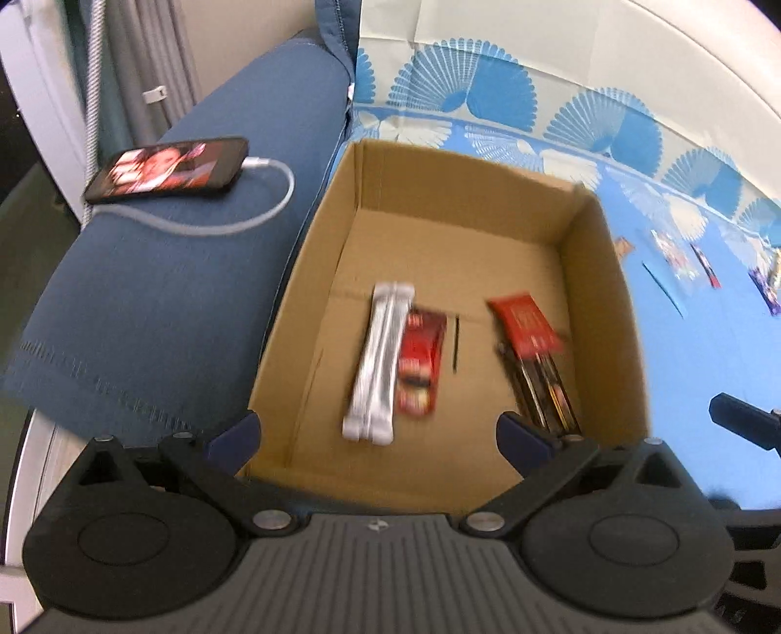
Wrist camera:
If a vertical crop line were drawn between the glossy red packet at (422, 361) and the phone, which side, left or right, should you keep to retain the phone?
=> Left
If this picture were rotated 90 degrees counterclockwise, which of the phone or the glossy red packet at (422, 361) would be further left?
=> The phone
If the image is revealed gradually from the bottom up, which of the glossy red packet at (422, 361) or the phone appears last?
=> The phone
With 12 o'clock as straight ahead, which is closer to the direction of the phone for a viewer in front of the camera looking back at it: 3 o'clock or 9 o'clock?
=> 3 o'clock
